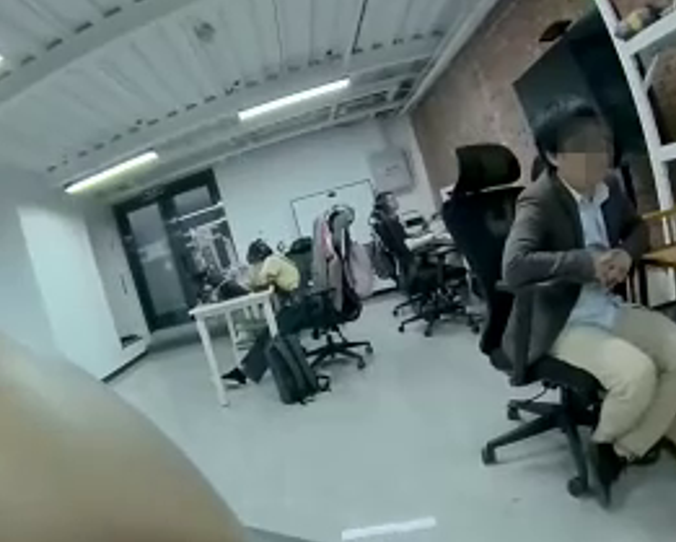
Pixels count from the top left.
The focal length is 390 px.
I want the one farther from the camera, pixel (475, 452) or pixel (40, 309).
pixel (40, 309)
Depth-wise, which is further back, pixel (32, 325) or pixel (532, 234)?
pixel (32, 325)
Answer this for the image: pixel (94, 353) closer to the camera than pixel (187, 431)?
nope
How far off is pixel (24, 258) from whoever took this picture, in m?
3.28
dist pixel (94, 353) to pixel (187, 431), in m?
2.58
